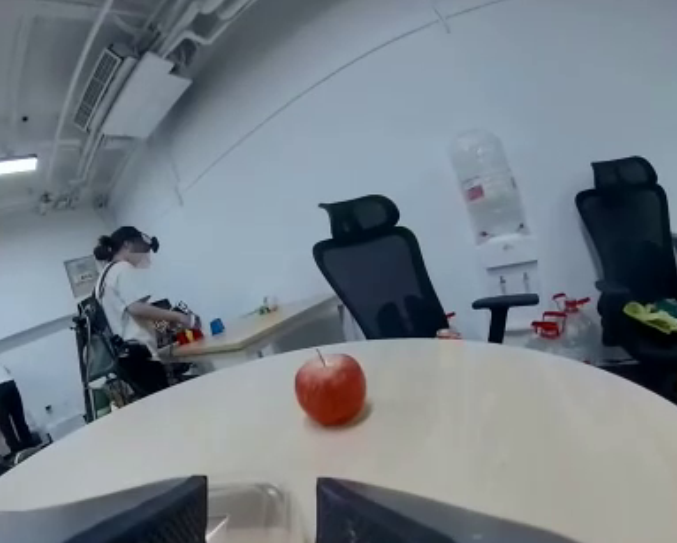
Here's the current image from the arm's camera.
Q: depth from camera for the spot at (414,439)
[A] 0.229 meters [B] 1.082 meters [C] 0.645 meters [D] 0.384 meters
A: A
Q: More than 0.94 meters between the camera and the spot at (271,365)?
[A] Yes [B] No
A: B
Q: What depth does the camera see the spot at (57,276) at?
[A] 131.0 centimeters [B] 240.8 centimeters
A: B
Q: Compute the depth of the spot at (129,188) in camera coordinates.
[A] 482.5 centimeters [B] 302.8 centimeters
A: B
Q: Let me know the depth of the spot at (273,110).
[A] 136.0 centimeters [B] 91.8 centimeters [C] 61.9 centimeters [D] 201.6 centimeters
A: D
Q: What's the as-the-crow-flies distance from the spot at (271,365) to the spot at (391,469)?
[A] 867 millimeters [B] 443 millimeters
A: B
